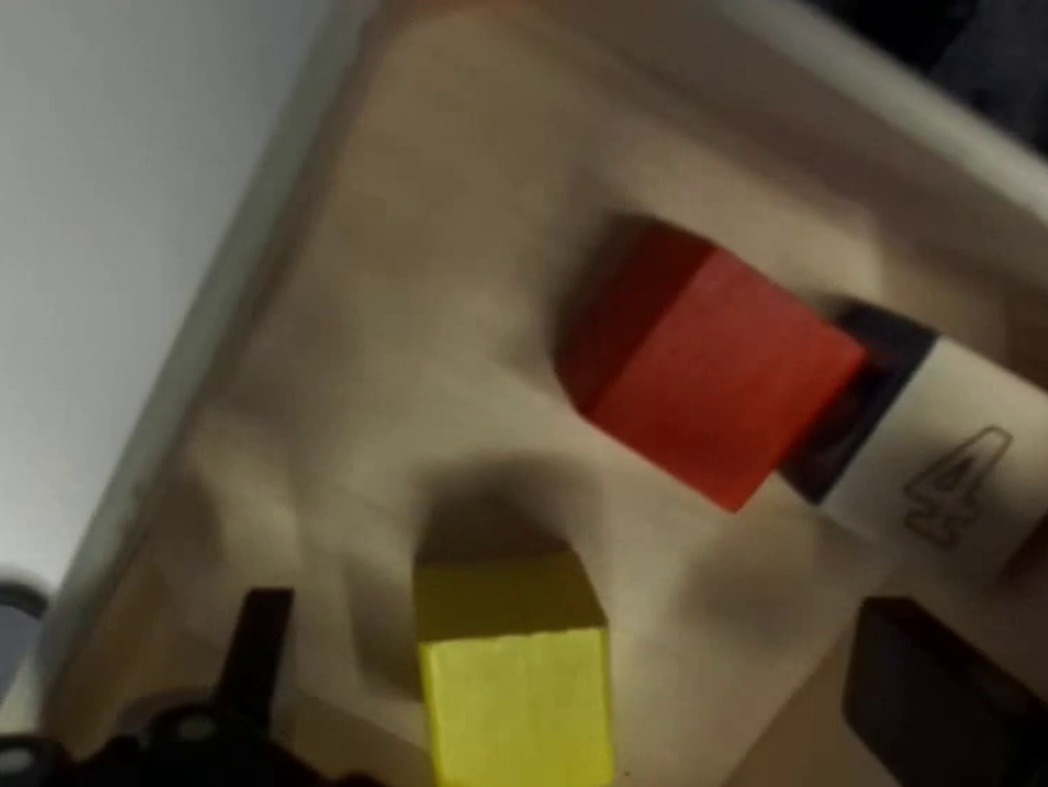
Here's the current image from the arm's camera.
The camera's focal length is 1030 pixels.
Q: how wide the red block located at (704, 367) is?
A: 3.9 centimeters
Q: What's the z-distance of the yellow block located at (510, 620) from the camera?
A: 16.3 centimeters
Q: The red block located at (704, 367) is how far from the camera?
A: 14.4 centimeters
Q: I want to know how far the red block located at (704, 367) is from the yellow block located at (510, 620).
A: 4.9 centimeters
